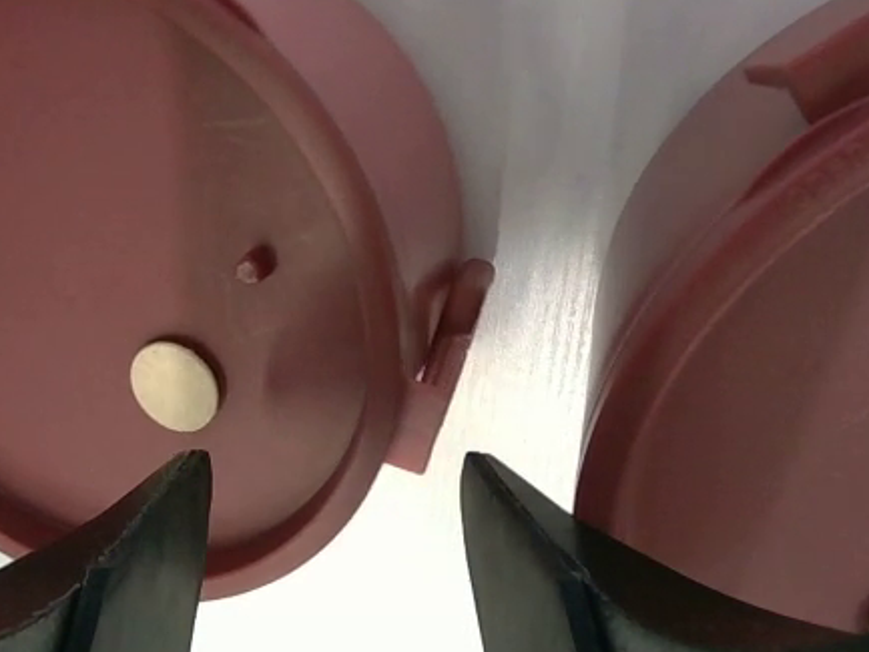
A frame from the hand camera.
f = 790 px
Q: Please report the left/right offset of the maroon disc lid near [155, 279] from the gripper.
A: Left 3.6 cm.
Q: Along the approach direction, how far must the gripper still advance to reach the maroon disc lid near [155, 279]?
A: 3.3 cm.
